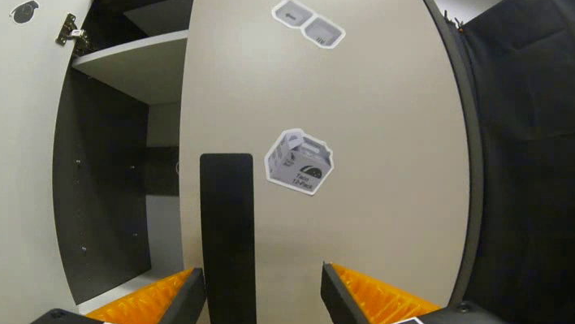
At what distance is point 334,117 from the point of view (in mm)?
180

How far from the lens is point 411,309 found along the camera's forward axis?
0.086 meters

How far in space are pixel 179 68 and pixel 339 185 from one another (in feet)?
1.058

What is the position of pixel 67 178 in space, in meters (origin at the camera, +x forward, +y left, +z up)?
(0.276, 0.318, -0.031)

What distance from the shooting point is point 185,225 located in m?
0.165

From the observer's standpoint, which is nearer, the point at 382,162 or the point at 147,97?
the point at 382,162

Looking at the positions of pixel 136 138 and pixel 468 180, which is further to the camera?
pixel 136 138

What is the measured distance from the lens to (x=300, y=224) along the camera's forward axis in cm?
17.2

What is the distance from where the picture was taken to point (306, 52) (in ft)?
0.599

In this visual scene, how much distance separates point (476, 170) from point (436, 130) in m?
0.061

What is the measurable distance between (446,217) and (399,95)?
12.0 cm

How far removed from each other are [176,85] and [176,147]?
0.148m

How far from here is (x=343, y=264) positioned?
174 mm

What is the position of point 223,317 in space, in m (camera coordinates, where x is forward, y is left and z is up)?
(0.159, 0.044, -0.134)

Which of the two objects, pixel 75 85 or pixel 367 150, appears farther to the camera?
pixel 75 85

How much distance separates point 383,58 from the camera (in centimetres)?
18.9

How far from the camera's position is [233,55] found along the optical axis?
178 mm
